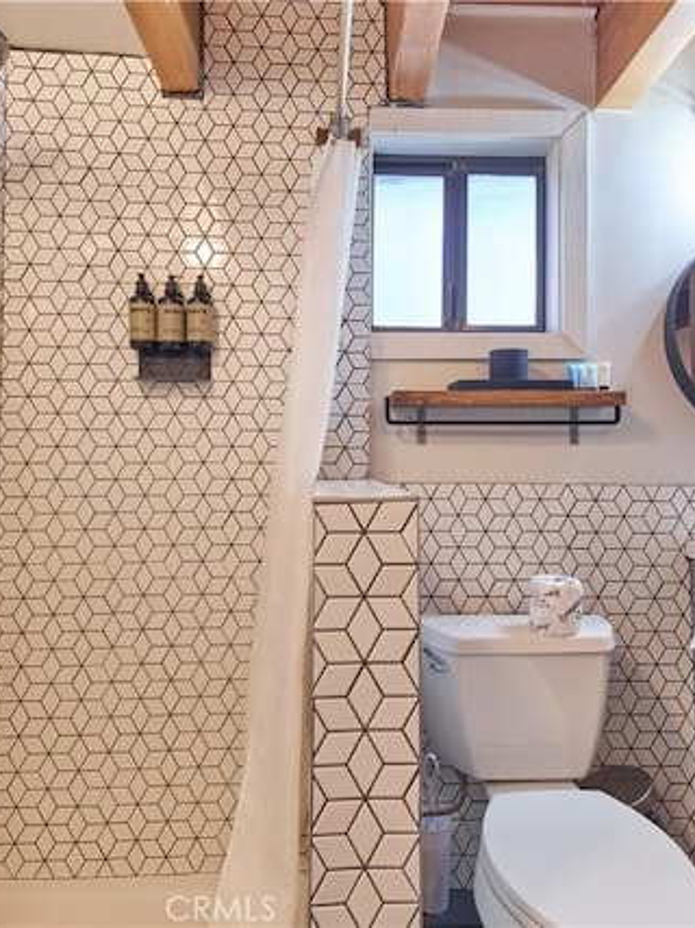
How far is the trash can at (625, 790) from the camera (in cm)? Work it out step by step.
Opposite edges: (580, 781), (653, 813)
Actual span ≈ 22.2 cm
Span in pixels = √((653 - 580)² + (813 - 781)²) = 80 px
Focal length ≈ 640 px
Depth = focal length · actual span / span in pixels = 640 · 22.2 / 80 = 177.6 cm
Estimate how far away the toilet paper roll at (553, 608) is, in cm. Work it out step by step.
Opposite edges: (556, 574), (556, 636)
Actual span ≈ 15.7 cm
Span in pixels = 636 - 574 = 62 px
Depth = focal length · actual span / span in pixels = 640 · 15.7 / 62 = 162.1 cm
